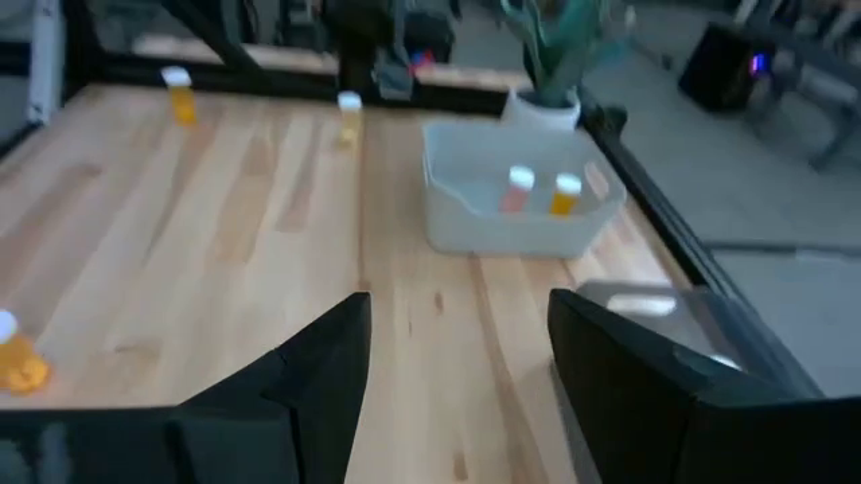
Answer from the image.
- Suppose the gripper picks items starting from the bottom of the frame and working up. Which of the bottle at column 24, row 370 or the round white cap at column 569, row 186 does it pick second?
- the round white cap
- To crop the round white cap at column 569, row 186 out of the photo while keeping the bottle at column 24, row 370, which edge should you trim from: top or bottom?
- top
- For a time-of-flight sensor at the lens, would the bottle at column 24, row 370 or the round white cap at column 569, row 186 return its echo later? Answer the bottle at column 24, row 370 or the round white cap at column 569, row 186.
- the round white cap
- Is more or less of the round white cap at column 569, row 186 found on the photo's left half than on its right half?
- less
- Suppose the bottle at column 24, row 370 stays put and the round white cap at column 569, row 186 is blown toward it. Would the round white cap at column 569, row 186 drift to the right in the photo?
- no
- If a hand at the photo's centre retreats from the bottle at column 24, row 370, does it go right or left?
- right
